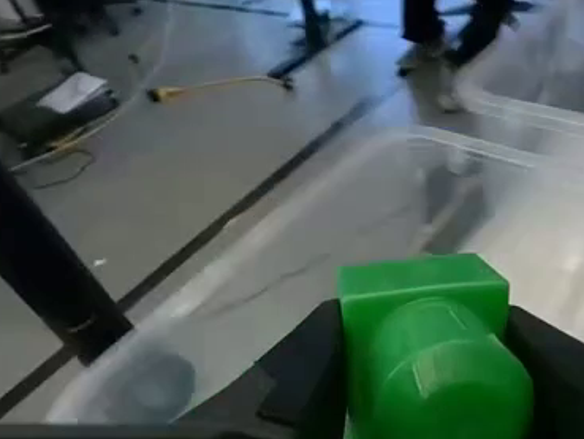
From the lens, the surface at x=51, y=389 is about 1.5 m away.
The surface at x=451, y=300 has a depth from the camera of 0.1 m.
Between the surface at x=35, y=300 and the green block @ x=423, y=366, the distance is 1.2 m.
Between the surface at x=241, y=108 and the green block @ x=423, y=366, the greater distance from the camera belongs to the surface at x=241, y=108.
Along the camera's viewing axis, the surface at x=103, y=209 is 2.2 m out.
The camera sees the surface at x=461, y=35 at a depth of 2.4 m.
